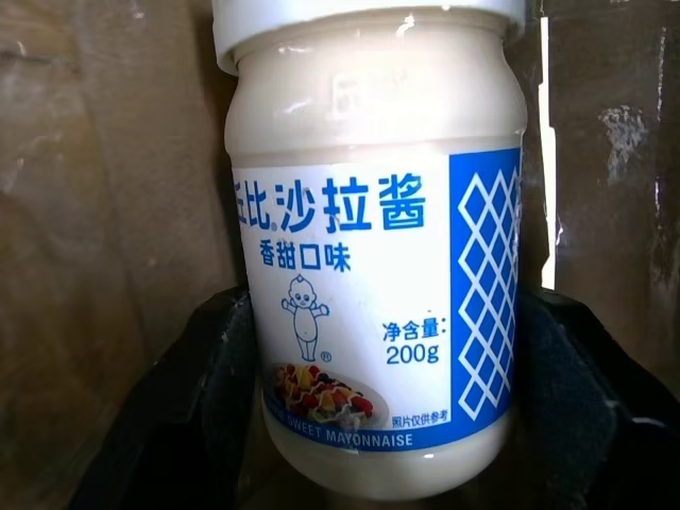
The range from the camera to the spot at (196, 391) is 61mm.
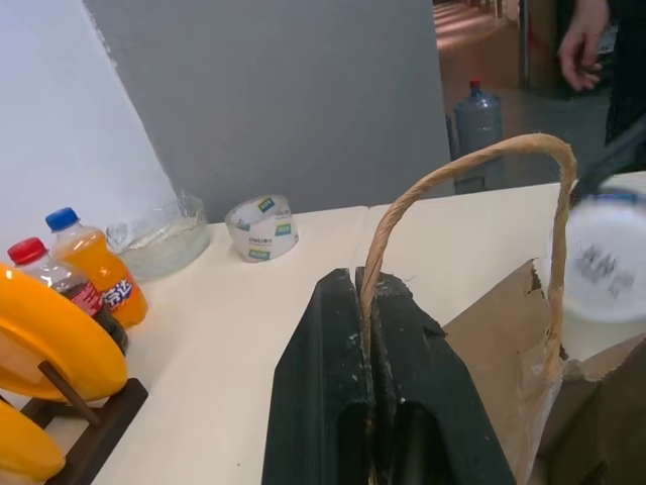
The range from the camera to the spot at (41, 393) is 352mm.
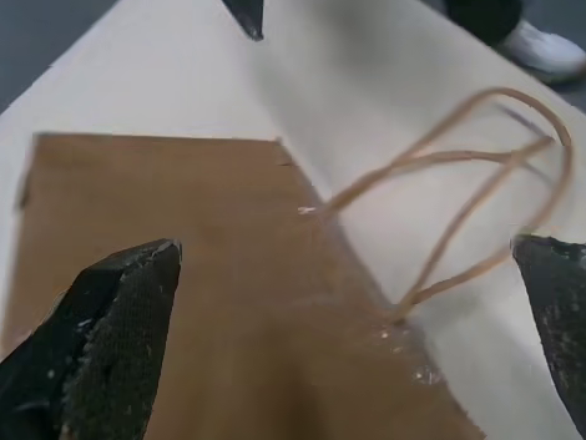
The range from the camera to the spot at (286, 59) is 304mm.
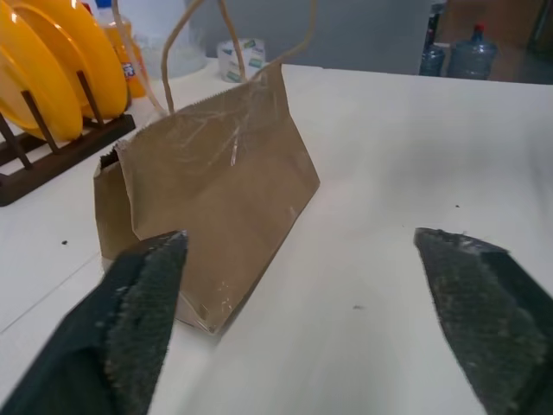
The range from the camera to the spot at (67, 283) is 278mm.
